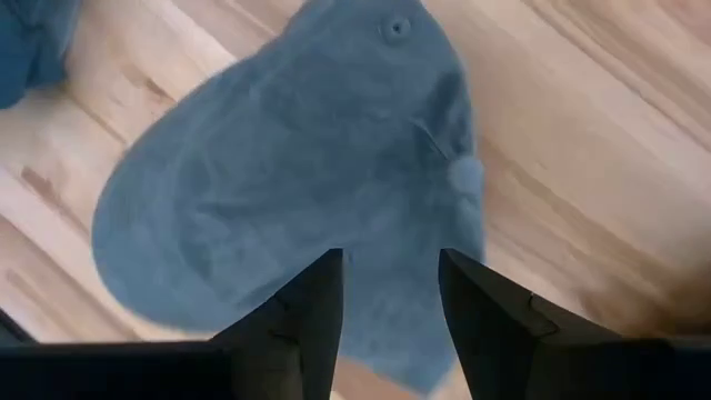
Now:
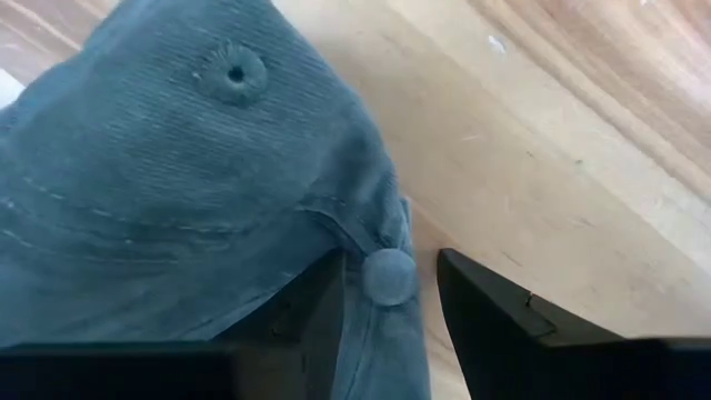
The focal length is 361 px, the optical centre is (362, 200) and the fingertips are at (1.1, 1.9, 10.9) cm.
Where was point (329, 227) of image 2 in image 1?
[426, 141]
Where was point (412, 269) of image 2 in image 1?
[483, 174]
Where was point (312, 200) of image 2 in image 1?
[420, 116]
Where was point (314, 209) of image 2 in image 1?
[419, 124]
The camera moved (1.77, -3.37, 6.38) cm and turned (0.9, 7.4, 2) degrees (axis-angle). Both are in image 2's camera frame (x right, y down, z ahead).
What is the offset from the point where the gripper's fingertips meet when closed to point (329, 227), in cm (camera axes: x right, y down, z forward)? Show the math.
Same point in image 1: (426, 141)
Lens distortion: small
Corrected for the turn = (426, 141) rotated by (-0.9, -7.4, -2) degrees = (377, 146)
Disparity in y = 146 - 227 = -81 px
Pixels from centre = 146 - 200 = -54 px
Depth = (focal length * move down - pixels from centre * move ahead) / disparity = (361 * (-3.37) - (-54) * 6.38) / (-81) = (-1216.57 - (-344.52)) / (-81) = -872.05 / (-81) = 10.8 cm
Right of the camera = (x - centre x) * depth / focal length = (329 - 362) * 10.8 / 361 = -1.0 cm
Down from the camera = (y - centre y) * depth / focal length = (227 - 200) * 10.8 / 361 = 0.8 cm
Offset = (right, down, depth) - fingertips = (-1.0, 0.8, 10.8) - (1.1, 1.9, 10.9) = (-2.1, -1.1, -0.1) cm
Between the fingers? maybe
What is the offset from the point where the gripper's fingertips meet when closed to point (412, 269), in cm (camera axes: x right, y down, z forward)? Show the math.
Same point in image 1: (483, 174)
Lens distortion: small
Corrected for the turn = (483, 174) rotated by (-0.9, -7.4, -2) degrees = (432, 177)
Disparity in y = 177 - 269 = -92 px
Pixels from centre = 177 - 200 = -23 px
Depth = (focal length * move down - pixels from centre * move ahead) / disparity = (361 * (-3.37) - (-23) * 6.38) / (-92) = (-1216.57 - (-146.74)) / (-92) = -1069.83 / (-92) = 11.6 cm
Right of the camera = (x - centre x) * depth / focal length = (412 - 362) * 11.6 / 361 = 1.6 cm
Down from the camera = (y - centre y) * depth / focal length = (269 - 200) * 11.6 / 361 = 2.2 cm
Offset = (right, down, depth) - fingertips = (1.6, 2.2, 11.6) - (1.1, 1.9, 10.9) = (0.5, 0.3, 0.7) cm
Between the fingers? maybe
